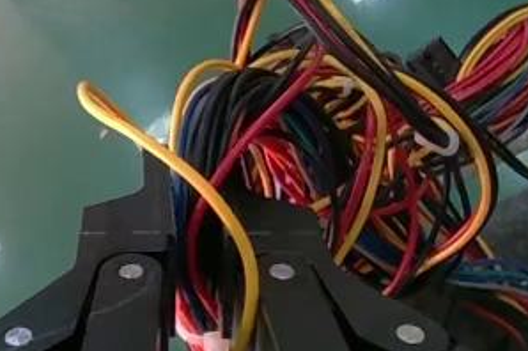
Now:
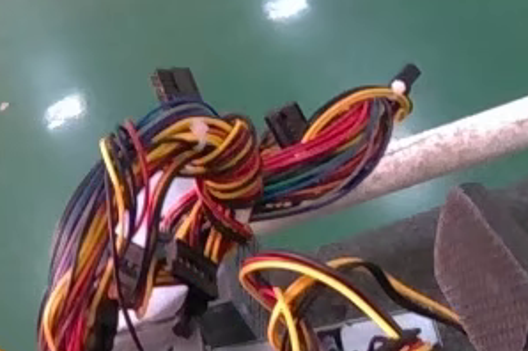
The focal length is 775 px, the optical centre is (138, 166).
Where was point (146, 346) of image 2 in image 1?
hidden
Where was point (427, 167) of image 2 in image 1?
out of view
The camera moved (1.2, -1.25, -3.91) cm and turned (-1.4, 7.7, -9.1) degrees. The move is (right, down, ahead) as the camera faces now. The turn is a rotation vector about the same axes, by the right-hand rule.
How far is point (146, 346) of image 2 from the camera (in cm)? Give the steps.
In image 1: hidden, so can't triangulate
Depth by eye: about 31.8 cm
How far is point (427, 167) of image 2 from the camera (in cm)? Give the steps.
In image 1: out of view, so can't triangulate
Depth by eye: about 44.1 cm
